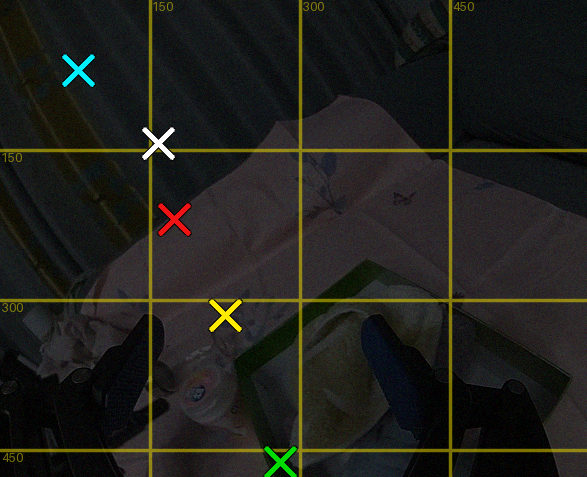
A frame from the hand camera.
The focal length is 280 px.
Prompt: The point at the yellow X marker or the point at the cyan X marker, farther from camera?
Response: The point at the cyan X marker.

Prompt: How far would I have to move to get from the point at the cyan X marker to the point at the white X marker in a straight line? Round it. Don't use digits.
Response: Fifty-one centimetres.

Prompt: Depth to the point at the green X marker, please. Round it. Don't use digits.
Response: Eighteen centimetres.

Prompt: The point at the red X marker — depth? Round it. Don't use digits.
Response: Sixty-eight centimetres.

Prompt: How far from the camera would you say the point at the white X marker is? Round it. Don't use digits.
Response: Ninety-six centimetres.

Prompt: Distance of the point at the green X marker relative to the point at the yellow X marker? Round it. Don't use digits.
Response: Thirty-eight centimetres.

